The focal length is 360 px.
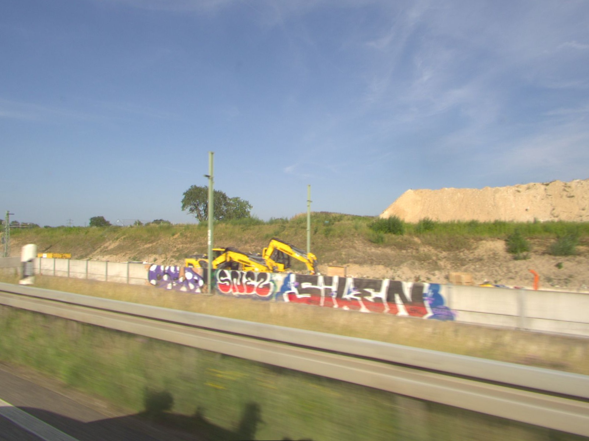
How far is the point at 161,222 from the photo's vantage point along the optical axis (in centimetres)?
6292

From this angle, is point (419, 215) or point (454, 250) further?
point (419, 215)

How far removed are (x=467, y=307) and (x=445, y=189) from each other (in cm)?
5198

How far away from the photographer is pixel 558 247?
37.5 m

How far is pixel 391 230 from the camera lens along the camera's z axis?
47453mm

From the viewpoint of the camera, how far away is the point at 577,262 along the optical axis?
119ft

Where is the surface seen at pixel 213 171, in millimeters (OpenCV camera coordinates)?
(-4902, -2833, 21580)

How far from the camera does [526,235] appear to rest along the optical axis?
139 feet

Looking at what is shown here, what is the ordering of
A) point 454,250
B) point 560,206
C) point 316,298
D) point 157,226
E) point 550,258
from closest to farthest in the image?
point 316,298
point 550,258
point 454,250
point 560,206
point 157,226

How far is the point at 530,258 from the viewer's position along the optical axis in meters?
38.4

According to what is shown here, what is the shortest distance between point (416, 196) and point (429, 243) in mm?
19402

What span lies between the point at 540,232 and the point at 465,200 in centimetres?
1760

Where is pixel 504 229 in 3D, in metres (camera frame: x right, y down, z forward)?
(24.32, 1.06, 43.80)

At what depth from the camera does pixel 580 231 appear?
1502 inches

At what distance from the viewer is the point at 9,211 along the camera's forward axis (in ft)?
198

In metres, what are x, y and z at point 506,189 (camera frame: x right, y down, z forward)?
(33.32, -4.71, 59.39)

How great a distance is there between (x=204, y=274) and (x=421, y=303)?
39.9 feet

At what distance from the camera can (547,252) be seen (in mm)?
38493

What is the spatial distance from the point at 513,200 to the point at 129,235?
209 ft

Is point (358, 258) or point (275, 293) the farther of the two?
point (358, 258)

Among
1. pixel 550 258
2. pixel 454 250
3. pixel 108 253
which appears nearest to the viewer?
pixel 550 258

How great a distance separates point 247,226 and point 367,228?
17564mm
